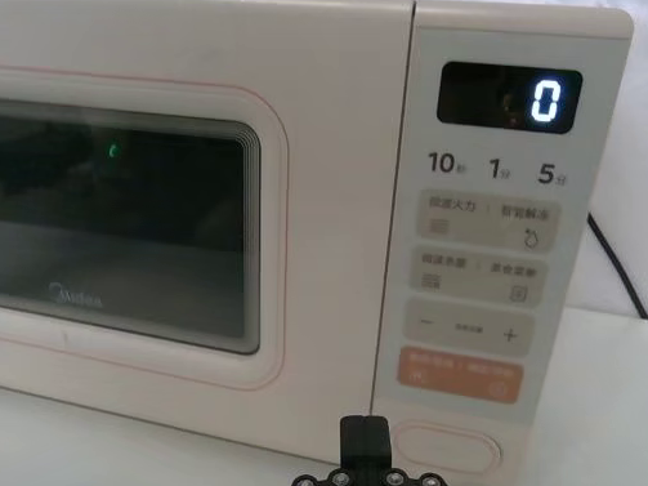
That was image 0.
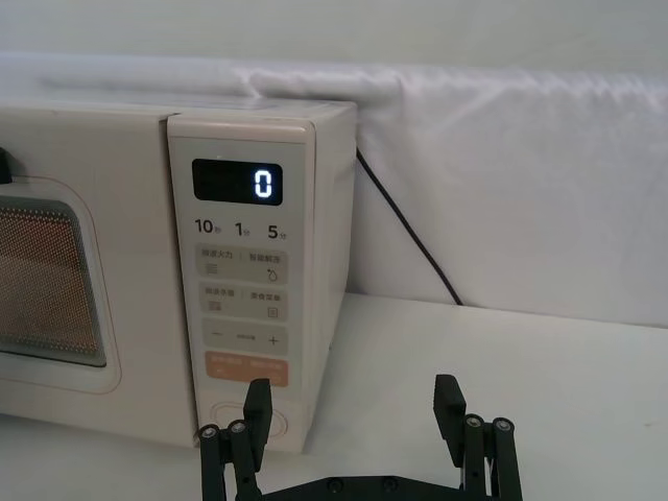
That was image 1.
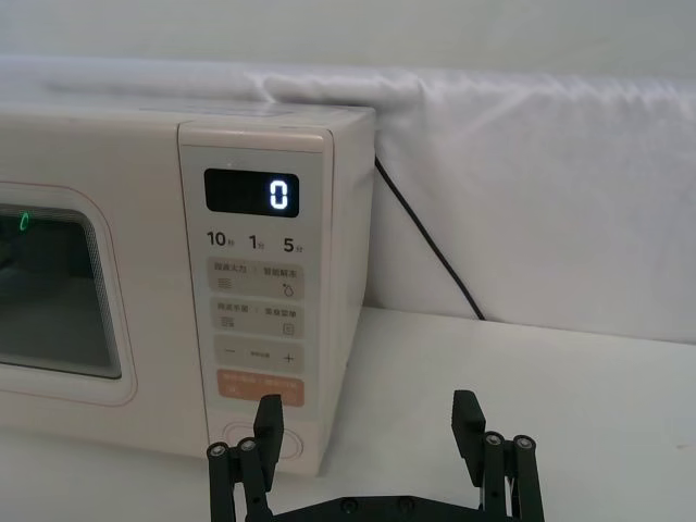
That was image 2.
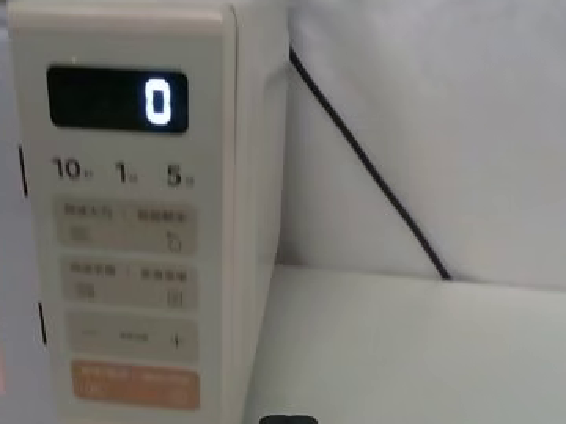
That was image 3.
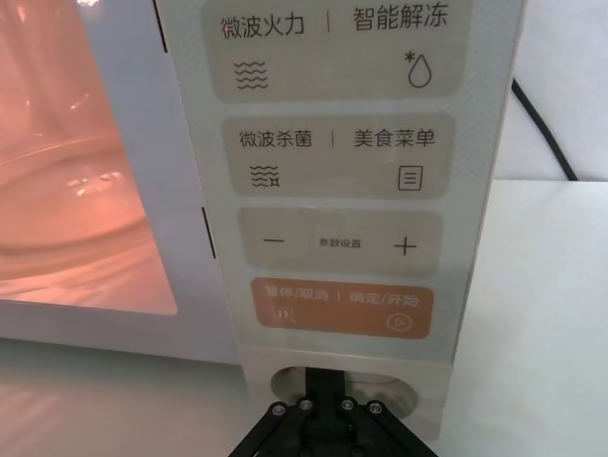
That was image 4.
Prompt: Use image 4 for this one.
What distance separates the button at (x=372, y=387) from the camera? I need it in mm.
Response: 160

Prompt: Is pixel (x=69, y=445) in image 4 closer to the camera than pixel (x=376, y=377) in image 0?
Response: Yes.

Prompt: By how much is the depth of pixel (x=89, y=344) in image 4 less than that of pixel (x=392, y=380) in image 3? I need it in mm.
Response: 215

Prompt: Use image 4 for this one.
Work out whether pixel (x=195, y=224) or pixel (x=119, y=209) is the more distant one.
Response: pixel (x=119, y=209)

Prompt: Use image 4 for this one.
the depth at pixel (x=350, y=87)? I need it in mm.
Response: 91

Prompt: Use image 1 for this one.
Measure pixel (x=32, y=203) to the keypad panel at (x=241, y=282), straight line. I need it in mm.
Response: 143

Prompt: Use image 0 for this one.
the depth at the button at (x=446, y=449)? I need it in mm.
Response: 260

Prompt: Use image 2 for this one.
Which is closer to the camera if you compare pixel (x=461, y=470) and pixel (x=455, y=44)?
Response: pixel (x=461, y=470)

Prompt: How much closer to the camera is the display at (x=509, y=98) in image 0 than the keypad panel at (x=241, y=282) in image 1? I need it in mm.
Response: 59

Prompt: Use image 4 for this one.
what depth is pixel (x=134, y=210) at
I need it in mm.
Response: 272

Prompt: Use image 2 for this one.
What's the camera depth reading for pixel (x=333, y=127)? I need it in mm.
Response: 232

